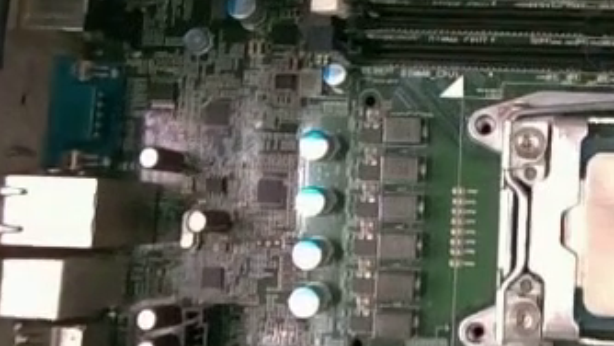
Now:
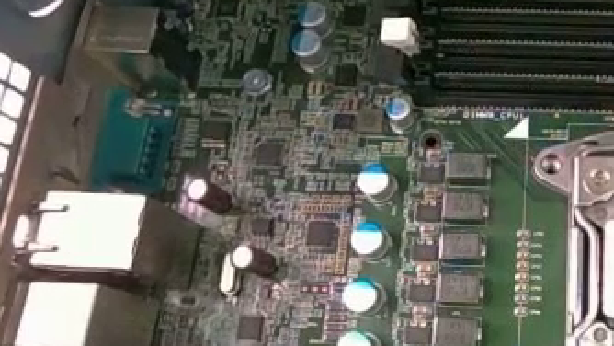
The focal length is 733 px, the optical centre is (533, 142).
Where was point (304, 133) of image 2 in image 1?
[248, 93]
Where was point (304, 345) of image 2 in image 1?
[262, 292]
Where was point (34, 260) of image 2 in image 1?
[2, 240]
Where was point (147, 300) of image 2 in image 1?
[117, 257]
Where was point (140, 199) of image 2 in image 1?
[92, 182]
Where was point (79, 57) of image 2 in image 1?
[17, 34]
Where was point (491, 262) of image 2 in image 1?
[429, 217]
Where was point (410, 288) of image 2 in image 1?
[355, 242]
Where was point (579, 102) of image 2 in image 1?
[513, 60]
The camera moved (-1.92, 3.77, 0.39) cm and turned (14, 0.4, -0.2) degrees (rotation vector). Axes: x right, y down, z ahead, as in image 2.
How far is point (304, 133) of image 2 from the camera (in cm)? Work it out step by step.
Match in image 1: (248, 93)
Lens distortion: small
Corrected for the turn = (248, 93) rotated by (-14, -0.4, 0.2) degrees = (238, 273)
Disparity in y = 273 − 133 = 140 px
Pixels from centre = 273 − 142 = 131 px
Depth = (focal length × move down − pixels from centre × move ahead) ÷ disparity = (733 × 3.77 − 131 × 0.39) ÷ 140 = (2763.41 − 51.09) ÷ 140 = 2712.32 ÷ 140 = 19.4 cm
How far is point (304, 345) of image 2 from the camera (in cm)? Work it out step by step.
Match in image 1: (262, 292)
Lens distortion: small
Corrected for the turn = (262, 292) rotated by (-14, -0.4, 0.2) degrees = (232, 492)
Disparity in y = 492 − 345 = 147 px
Pixels from centre = 492 − 142 = 350 px
Depth = (focal length × move down − pixels from centre × move ahead) ÷ disparity = (733 × 3.77 − 350 × 0.39) ÷ 147 = (2763.41 − 136.5) ÷ 147 = 2626.91 ÷ 147 = 17.9 cm
